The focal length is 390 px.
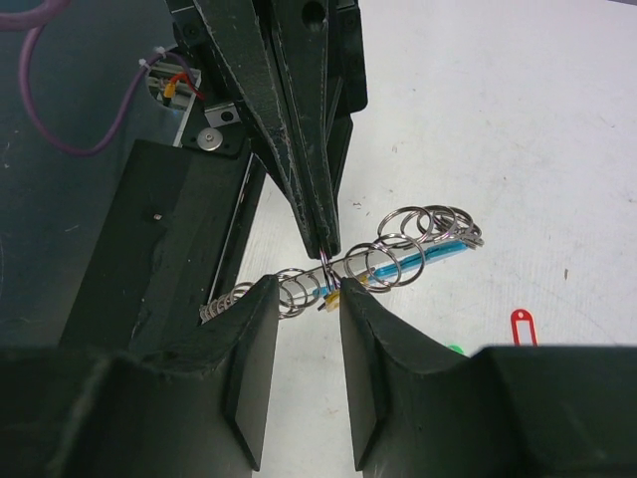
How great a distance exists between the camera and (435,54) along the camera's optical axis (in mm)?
496

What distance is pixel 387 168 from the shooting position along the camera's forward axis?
1.482 feet

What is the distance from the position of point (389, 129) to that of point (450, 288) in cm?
19.6

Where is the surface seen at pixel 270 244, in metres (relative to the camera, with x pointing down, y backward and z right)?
(0.007, -0.427, -0.050)

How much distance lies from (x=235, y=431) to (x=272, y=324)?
0.180 feet

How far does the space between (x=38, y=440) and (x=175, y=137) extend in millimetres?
478

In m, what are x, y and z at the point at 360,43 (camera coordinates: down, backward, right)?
(-0.083, -0.167, 0.019)

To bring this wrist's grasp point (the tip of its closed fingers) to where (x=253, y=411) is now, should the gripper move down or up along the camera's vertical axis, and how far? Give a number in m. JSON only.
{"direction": "down", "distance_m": 0.021}

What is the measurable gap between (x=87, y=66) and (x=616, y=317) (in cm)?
67.8

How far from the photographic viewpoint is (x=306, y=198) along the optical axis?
5.44 inches

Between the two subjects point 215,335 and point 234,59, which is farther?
point 234,59

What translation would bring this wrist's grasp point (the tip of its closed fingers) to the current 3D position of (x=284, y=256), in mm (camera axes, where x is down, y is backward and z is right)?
(1, -274, -32)

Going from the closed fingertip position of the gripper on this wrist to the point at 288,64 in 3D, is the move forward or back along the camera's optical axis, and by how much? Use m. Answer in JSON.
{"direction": "back", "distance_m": 0.019}

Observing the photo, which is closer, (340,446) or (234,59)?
(234,59)

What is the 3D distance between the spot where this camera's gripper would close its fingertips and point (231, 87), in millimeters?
83

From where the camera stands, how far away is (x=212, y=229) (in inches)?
17.04

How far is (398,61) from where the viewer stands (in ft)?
1.617

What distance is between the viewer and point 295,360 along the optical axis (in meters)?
0.393

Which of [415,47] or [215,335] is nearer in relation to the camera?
[215,335]

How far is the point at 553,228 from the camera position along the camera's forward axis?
1.420ft

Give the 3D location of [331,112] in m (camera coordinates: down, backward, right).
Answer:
(-0.051, -0.159, 0.006)

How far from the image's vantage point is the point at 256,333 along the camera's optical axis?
94mm

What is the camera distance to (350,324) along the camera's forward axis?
110mm

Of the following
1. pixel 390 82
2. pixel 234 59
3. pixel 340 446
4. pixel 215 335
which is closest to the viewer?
pixel 215 335

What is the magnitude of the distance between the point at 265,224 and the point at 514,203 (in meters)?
0.281

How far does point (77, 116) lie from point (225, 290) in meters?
0.283

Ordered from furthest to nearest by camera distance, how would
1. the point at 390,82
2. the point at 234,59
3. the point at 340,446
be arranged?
the point at 390,82 → the point at 340,446 → the point at 234,59
